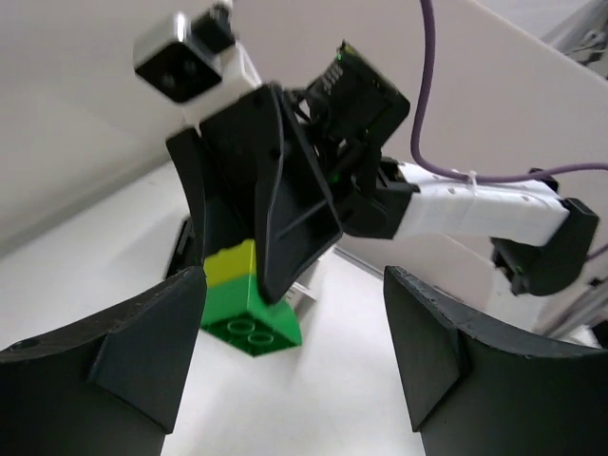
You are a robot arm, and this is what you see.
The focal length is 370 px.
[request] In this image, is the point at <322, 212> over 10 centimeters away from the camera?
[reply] yes
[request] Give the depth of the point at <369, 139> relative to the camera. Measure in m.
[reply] 0.301 meters
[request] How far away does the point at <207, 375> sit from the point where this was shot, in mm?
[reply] 505 millimeters
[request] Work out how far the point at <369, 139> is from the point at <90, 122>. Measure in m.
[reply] 0.486 meters
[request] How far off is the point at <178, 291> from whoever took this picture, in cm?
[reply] 12.1 centimeters
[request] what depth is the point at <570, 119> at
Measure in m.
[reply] 0.678 meters
